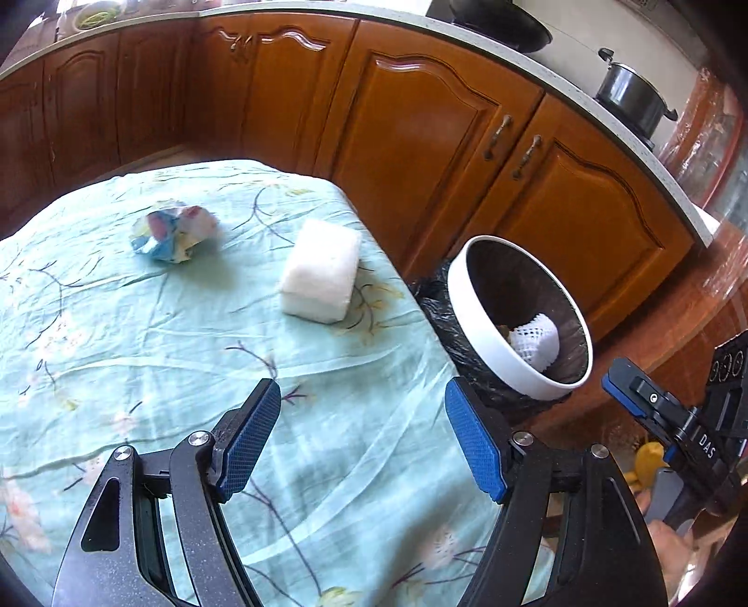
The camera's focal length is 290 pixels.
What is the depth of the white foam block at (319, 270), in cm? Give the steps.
Real size ≈ 4.9 cm
Edge pixels: (286, 262), (354, 280)
Size in the image = √((354 − 286)² + (280 − 262)²) = 70 px
Depth = focal length × real size / size in the image = 290 × 4.9 / 70 = 20.3 cm
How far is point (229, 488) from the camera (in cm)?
6.3
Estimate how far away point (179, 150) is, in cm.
109.9
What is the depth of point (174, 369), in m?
0.152
